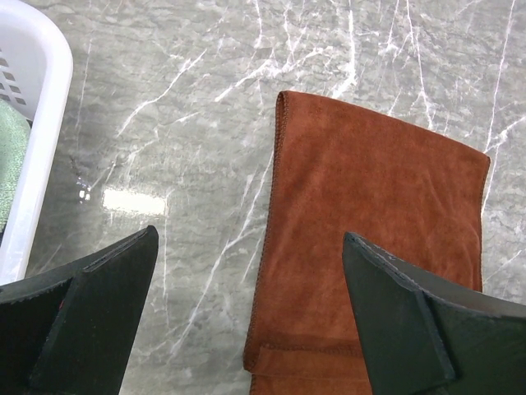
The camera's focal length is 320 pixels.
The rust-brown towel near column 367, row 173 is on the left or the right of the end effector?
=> right
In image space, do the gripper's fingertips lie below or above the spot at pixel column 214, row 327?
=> above
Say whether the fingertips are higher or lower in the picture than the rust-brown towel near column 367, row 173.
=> lower
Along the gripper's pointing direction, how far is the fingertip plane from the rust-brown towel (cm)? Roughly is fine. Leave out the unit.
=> 18
